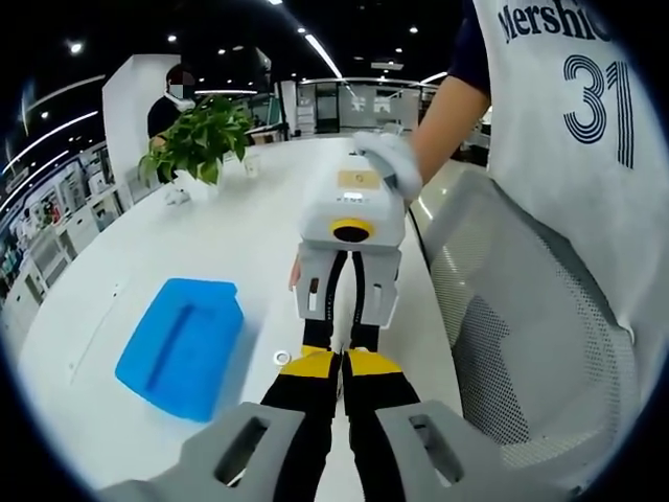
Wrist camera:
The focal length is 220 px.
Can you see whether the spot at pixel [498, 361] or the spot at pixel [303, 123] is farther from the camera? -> spot at pixel [303, 123]
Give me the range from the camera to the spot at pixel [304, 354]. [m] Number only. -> 0.160
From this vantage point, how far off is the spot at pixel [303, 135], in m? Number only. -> 5.865
